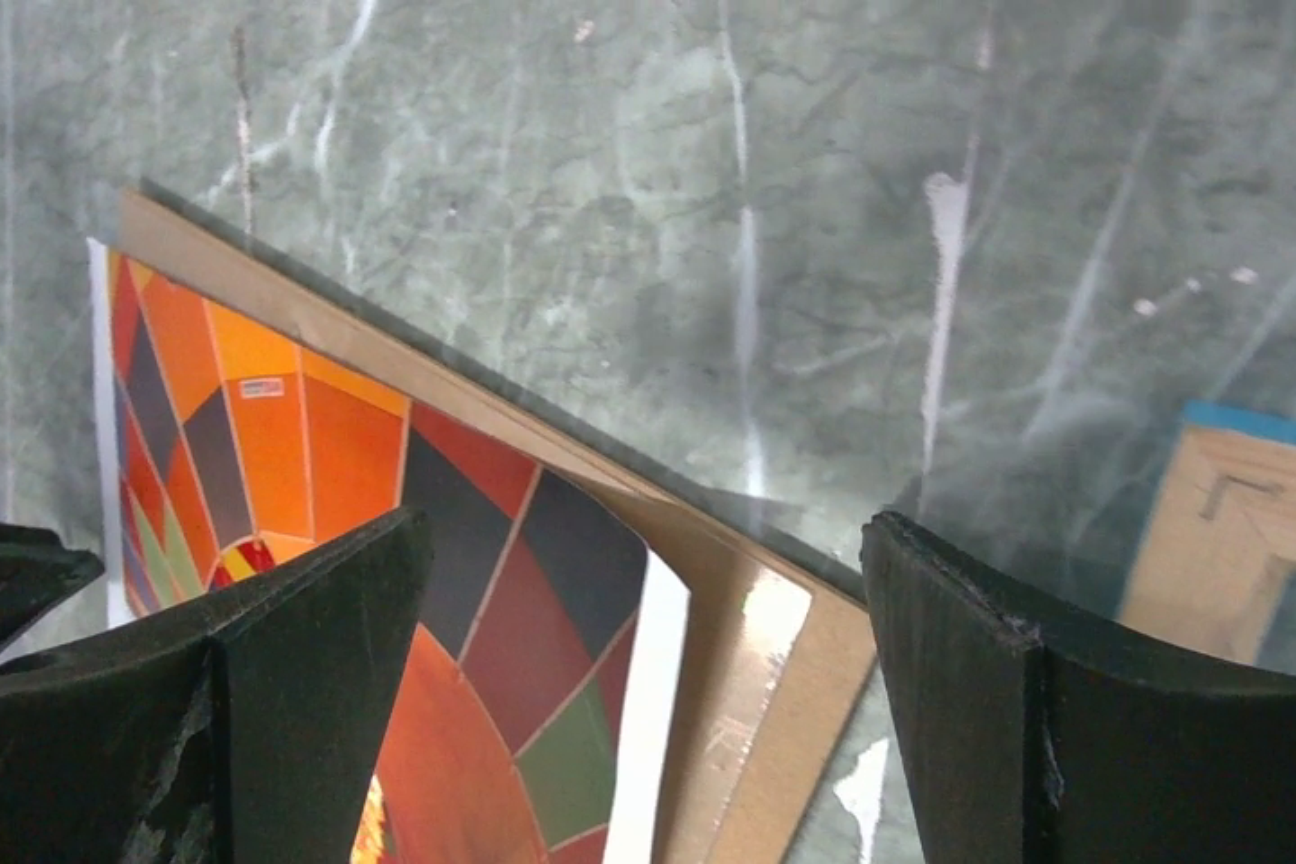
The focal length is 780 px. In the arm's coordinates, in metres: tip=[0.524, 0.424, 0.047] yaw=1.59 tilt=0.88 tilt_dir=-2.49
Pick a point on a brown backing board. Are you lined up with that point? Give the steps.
Brown backing board: at (717, 558)
Where the gripper would land if lowered straight down: (723, 494)
Error right in the picture: about 0.001 m
Error up in the picture: about -0.014 m
Picture right, in the arm's axes = (cos(yaw), sin(yaw)) = (cos(1.59), sin(1.59)) = (-0.019, 1.000)
Picture up, in the arm's axes = (-sin(yaw), cos(yaw)) = (-1.000, -0.019)
Move = error right * picture right + error up * picture up = 0.001 * (-0.019, 1.000) + (-0.014) * (-1.000, -0.019) = (0.014, 0.001) m
New position = tip + move = (0.524, 0.424) + (0.014, 0.001) = (0.538, 0.425) m
Distance to move = sqrt(0.014^2 + 0.001^2) = 0.014 m
Lined up (within 0.02 m)? 0.014 < 0.02, so yes
